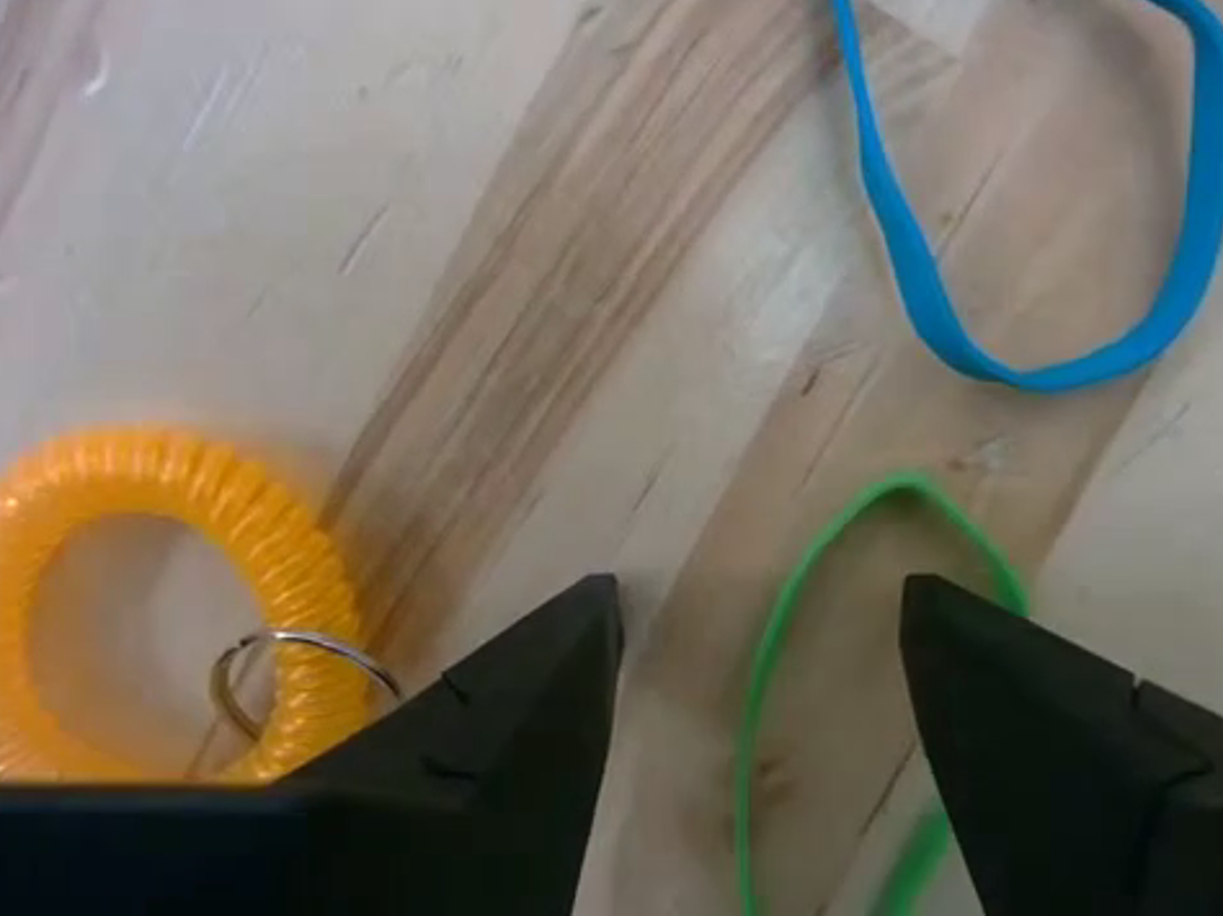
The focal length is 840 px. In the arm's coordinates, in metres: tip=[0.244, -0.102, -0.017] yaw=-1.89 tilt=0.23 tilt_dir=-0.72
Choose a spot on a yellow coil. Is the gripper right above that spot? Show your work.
Yellow coil: at (107, 473)
Where the gripper would land: (761, 602)
Gap right in the picture: about -0.078 m
Gap up in the picture: about 0.019 m
Picture right, in the arm's axes = (cos(yaw), sin(yaw)) = (cos(-1.89), sin(-1.89)) = (-0.314, -0.949)
Picture up, in the arm's axes = (-sin(yaw), cos(yaw)) = (0.949, -0.314)
Move = gap right * picture right + gap up * picture up = -0.078 * (-0.314, -0.949) + 0.019 * (0.949, -0.314) = (0.043, 0.068) m
Goal = tip + move = (0.244, -0.102) + (0.043, 0.068) = (0.287, -0.034) m
Length of the move = sqrt(0.043^2 + 0.068^2) = 0.080 m
Lined up (within 0.02 m)? 0.080 >= 0.02, so no
